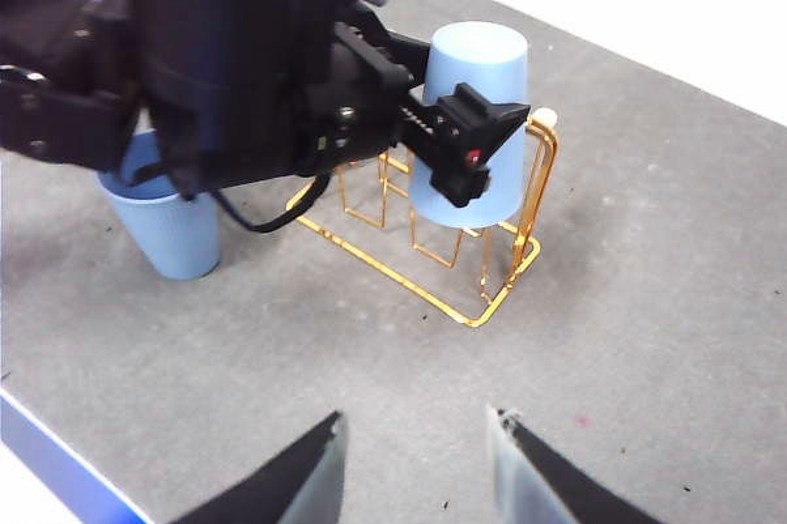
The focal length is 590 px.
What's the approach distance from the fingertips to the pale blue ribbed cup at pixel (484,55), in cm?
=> 22.4
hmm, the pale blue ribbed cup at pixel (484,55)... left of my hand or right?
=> right
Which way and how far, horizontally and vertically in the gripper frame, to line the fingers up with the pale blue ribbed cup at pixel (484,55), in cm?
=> 2.8 right, 8.5 up
